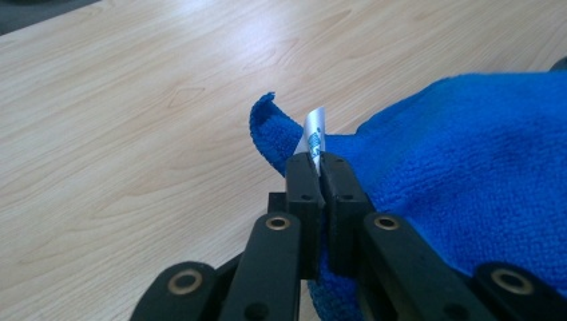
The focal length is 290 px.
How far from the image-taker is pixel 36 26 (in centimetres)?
28.0

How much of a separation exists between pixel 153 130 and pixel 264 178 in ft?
0.297

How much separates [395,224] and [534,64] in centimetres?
27.0

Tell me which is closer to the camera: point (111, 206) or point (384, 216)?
point (384, 216)

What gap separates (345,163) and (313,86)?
14.3 cm

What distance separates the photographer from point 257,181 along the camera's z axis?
0.605 feet

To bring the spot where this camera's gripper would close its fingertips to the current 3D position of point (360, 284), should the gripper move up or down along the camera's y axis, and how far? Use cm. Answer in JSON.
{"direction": "down", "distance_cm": 2.5}

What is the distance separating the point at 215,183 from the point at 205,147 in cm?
3.0

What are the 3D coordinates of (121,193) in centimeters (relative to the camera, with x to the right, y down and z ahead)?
(-10.2, 2.0, 18.1)

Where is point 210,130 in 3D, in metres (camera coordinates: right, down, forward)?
(-0.053, -0.022, 0.207)

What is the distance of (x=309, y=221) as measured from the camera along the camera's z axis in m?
0.079

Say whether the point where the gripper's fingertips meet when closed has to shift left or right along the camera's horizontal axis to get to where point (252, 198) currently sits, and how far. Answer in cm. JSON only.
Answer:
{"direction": "left", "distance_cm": 2.9}

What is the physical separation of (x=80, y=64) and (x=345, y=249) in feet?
0.909

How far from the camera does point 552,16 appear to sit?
11.08 inches

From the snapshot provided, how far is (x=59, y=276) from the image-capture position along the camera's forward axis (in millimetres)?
154

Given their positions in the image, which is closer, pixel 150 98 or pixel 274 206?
pixel 274 206

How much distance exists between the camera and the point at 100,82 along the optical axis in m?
0.236

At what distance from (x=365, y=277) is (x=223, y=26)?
0.885 ft

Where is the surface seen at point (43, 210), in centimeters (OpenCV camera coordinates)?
(-14.6, 3.0, 17.5)

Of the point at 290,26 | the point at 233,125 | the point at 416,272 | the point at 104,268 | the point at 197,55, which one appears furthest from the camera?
the point at 290,26

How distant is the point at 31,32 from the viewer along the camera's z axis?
0.274 m

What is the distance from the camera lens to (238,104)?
0.724 ft

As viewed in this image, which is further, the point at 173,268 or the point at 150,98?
the point at 150,98

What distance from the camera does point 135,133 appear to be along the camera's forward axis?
207mm

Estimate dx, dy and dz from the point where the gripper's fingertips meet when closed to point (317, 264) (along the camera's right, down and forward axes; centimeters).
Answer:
(0.0, 2.1, -3.3)

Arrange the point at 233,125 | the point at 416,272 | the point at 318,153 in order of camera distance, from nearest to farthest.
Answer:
the point at 416,272
the point at 318,153
the point at 233,125

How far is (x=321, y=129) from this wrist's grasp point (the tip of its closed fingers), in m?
0.031
